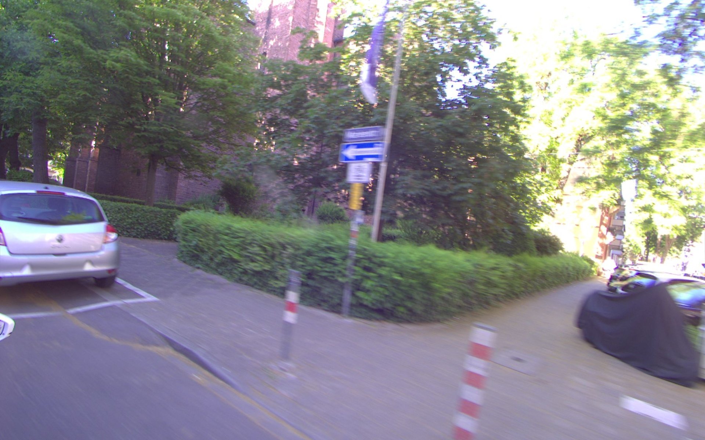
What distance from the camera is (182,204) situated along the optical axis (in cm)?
2504

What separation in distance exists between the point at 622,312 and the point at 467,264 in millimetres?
2569

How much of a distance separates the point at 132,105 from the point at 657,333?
1409 centimetres

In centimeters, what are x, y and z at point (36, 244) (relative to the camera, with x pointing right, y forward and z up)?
(-407, 465, -18)

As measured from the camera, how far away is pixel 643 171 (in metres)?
7.90

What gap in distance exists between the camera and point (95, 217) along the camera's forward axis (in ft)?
17.4

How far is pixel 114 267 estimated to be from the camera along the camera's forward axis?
545cm

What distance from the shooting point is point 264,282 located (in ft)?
22.3

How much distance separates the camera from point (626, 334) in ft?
19.0

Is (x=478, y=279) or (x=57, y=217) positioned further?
(x=478, y=279)

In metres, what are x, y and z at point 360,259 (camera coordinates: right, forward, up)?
(0.10, 5.67, -0.44)

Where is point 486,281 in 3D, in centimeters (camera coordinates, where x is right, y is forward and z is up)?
(293, 801, -111)

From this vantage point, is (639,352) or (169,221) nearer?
(639,352)

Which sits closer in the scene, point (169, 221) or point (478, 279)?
point (478, 279)

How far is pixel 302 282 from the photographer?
607cm

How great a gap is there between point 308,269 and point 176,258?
4.80 m

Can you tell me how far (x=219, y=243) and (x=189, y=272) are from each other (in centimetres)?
102

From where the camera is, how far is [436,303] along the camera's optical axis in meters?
5.99

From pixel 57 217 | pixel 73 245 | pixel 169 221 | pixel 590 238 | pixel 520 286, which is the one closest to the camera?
pixel 73 245

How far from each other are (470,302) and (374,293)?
3.01 metres

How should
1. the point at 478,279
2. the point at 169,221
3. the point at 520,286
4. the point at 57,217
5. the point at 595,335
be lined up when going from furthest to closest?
the point at 169,221 > the point at 520,286 > the point at 478,279 > the point at 595,335 > the point at 57,217

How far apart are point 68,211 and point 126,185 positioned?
28910 millimetres

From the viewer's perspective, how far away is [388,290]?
558cm
